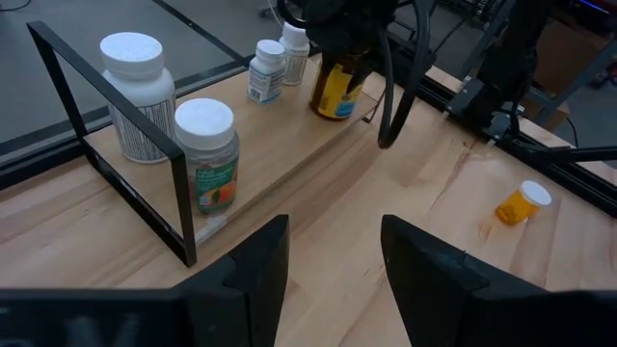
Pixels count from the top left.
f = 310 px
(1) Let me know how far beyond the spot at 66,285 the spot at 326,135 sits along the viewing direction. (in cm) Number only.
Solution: 16.6
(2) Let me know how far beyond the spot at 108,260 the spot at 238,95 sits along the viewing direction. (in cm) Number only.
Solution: 15.3
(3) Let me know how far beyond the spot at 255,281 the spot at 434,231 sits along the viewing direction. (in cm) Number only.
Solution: 40.1
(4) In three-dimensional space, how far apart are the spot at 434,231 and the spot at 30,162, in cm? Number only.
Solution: 52.9
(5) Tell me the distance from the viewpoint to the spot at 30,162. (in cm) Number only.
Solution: 35.9
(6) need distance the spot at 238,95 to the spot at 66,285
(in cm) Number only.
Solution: 32.1
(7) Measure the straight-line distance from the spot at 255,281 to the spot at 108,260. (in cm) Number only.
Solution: 34.4
